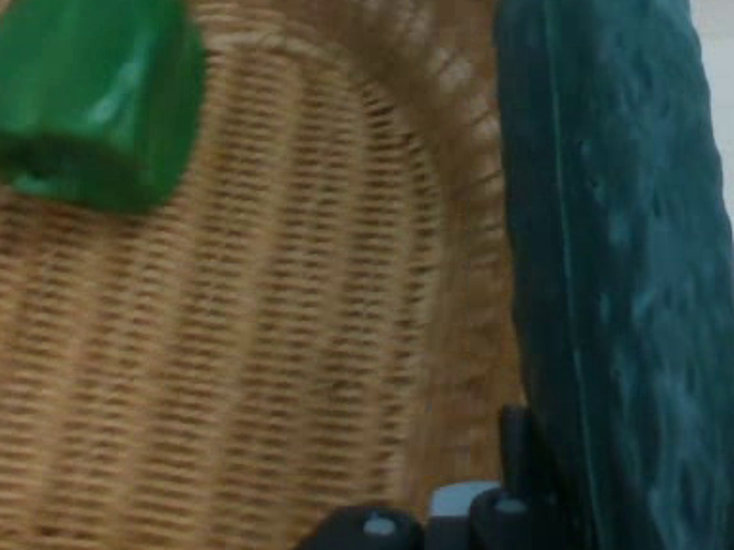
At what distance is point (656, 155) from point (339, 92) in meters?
0.302

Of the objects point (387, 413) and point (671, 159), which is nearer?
point (671, 159)

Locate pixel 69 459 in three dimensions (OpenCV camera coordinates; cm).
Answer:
(-10.4, 6.5, 41.5)

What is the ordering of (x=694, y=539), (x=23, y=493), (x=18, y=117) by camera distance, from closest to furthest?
(x=694, y=539) < (x=18, y=117) < (x=23, y=493)

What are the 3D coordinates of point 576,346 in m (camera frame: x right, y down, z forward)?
(0.027, 0.009, 0.148)

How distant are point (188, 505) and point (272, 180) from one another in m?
0.123

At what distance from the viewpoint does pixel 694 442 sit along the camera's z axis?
5.55 inches

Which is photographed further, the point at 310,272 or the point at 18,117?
the point at 310,272

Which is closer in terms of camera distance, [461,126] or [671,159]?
[671,159]

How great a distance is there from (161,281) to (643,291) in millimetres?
307

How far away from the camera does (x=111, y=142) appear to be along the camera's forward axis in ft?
1.265

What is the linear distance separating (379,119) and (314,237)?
53 mm

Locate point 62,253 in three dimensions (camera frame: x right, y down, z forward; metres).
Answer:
(-0.113, -0.008, 0.441)

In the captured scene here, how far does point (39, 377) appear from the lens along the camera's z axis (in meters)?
0.426

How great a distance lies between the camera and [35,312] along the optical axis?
0.434 m

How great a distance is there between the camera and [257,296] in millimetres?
425

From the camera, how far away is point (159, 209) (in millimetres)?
438

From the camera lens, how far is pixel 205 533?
1.310 ft

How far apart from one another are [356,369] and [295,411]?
0.085ft

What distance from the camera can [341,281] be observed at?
0.422 meters

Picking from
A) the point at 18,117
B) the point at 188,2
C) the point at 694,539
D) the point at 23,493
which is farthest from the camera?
the point at 188,2

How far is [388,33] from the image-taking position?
1.448 ft

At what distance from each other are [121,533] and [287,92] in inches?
6.82
